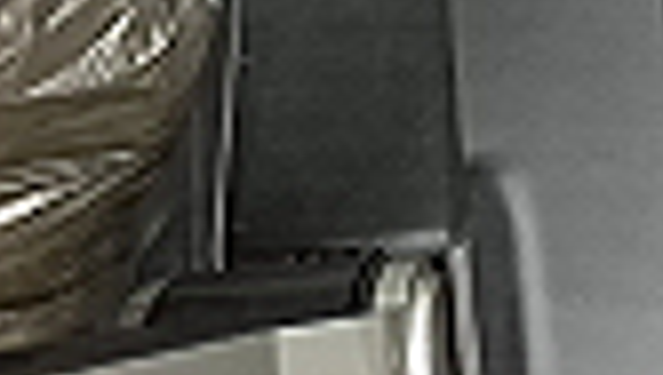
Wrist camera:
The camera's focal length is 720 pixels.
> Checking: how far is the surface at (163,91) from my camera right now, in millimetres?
317 millimetres
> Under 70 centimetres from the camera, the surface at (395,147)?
yes
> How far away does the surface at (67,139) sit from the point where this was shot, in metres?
0.298 metres
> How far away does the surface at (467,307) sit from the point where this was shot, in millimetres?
360 millimetres
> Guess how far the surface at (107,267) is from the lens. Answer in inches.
13.7 inches
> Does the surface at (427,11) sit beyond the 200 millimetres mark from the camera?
yes
